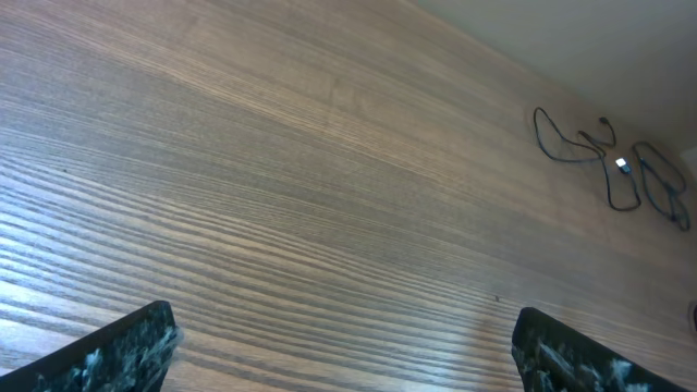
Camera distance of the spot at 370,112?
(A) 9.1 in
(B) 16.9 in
(B)
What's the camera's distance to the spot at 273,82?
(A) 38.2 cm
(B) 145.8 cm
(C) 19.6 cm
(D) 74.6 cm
(A)
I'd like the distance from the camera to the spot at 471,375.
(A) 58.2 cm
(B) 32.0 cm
(B)
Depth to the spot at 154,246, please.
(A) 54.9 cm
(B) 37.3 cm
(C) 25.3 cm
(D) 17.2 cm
(C)
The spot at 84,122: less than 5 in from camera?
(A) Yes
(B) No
(B)
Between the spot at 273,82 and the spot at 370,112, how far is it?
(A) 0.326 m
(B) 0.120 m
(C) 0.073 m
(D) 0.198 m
(B)
